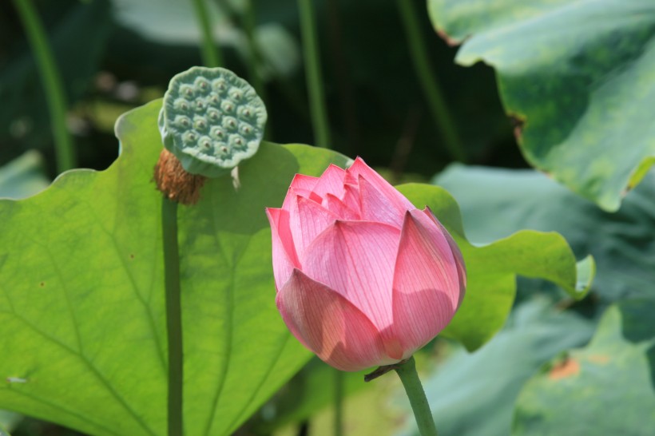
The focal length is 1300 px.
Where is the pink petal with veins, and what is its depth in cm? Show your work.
Pixel: (423, 283)
Edge pixels: (420, 346), (423, 211)
Size in pixels = sqrt((423 - 420)^2 + (346 - 211)^2) = 135 px
True size: about 7.9 cm
Depth = focal length * true size / size in pixels = 1300 * 7.9 / 135 = 76.1 cm
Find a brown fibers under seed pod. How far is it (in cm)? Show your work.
Pixel: (176, 180)
Edge pixels: (158, 160), (197, 201)
Size in pixels = sqrt((197 - 158)^2 + (201 - 160)^2) = 57 px
True size: about 4.2 cm
Depth = focal length * true size / size in pixels = 1300 * 4.2 / 57 = 95.8 cm
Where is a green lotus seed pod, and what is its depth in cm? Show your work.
Pixel: (211, 120)
Edge pixels: (192, 67), (228, 171)
Size in pixels = sqrt((228 - 192)^2 + (171 - 67)^2) = 110 px
True size: about 7.7 cm
Depth = focal length * true size / size in pixels = 1300 * 7.7 / 110 = 91.0 cm
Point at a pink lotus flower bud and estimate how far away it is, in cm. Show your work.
Pixel: (362, 269)
Edge pixels: (295, 178), (419, 347)
Size in pixels = sqrt((419 - 295)^2 + (347 - 178)^2) = 210 px
True size: about 12.3 cm
Depth = focal length * true size / size in pixels = 1300 * 12.3 / 210 = 76.1 cm
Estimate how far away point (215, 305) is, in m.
1.015
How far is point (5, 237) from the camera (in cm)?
95.7
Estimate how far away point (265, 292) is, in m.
1.018
